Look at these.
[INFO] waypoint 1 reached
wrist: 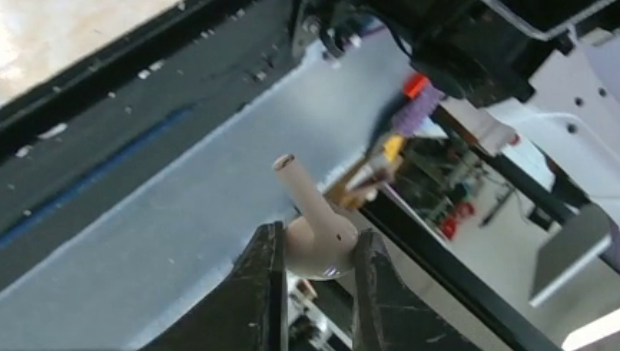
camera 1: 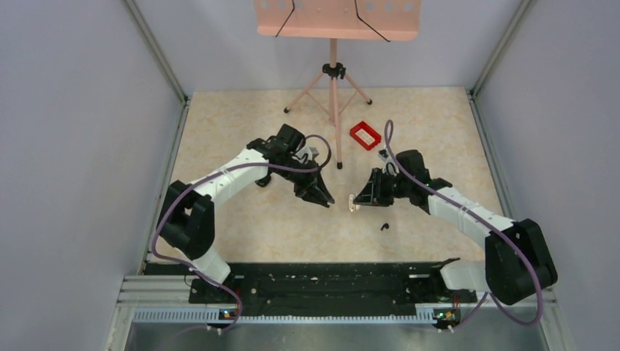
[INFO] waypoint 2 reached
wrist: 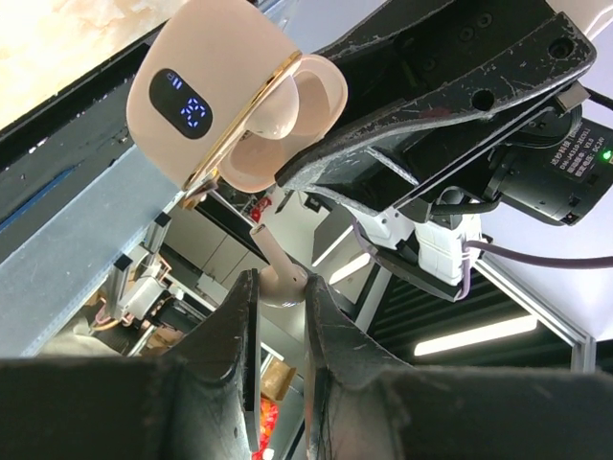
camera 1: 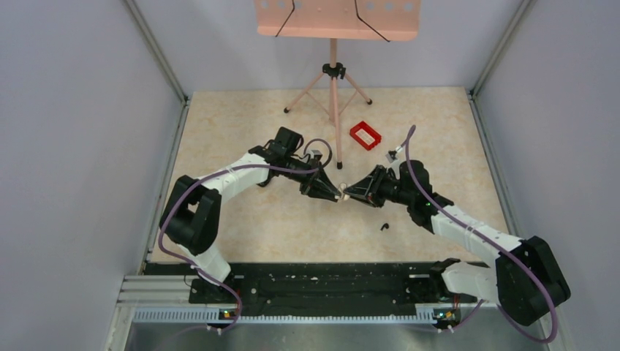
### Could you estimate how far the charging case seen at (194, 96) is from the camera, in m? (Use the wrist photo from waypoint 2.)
0.105

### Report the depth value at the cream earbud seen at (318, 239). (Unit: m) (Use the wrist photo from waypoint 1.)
0.136

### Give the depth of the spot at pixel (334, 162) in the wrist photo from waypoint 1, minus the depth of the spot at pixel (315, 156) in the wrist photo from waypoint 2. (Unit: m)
0.793

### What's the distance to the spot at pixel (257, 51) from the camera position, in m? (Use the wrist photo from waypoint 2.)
0.098

